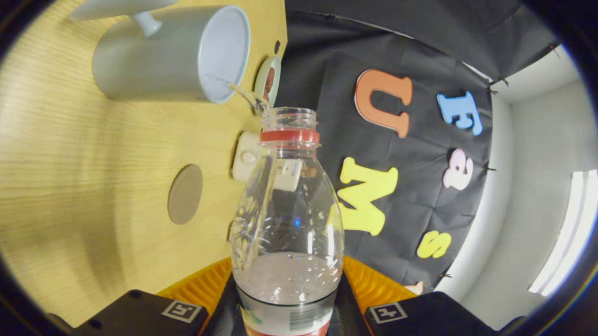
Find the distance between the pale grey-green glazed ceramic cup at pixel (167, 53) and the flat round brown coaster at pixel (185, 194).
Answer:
~24.4cm
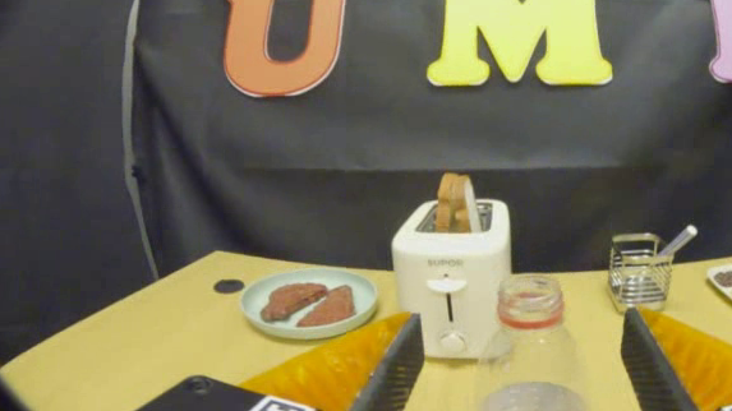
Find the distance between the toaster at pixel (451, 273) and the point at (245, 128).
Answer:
~61.6cm
